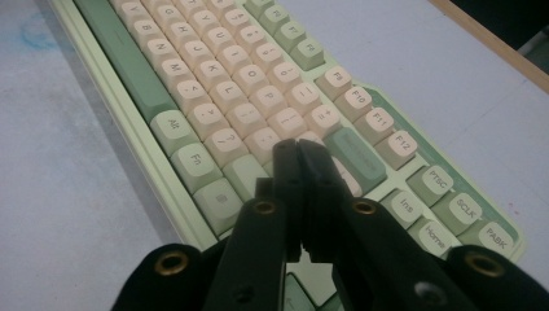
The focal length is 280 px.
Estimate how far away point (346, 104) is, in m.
0.17
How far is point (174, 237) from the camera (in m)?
0.14
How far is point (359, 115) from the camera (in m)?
0.17
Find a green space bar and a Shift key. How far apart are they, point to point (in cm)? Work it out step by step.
Green space bar: pixel (152, 97), depth ≈ 14.9 cm
Shift key: pixel (360, 161), depth ≈ 15.0 cm
Offset in the image plane ≈ 11.6 cm
Depth offset = 15.0 − 14.9 = 0.1 cm
Straight-line distance = √(offset in the image plane² + depth offset²) = √(11.6² + 0.1²) = 11.6 cm
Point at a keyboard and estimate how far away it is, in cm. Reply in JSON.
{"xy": [220, 82], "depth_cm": 16.5}
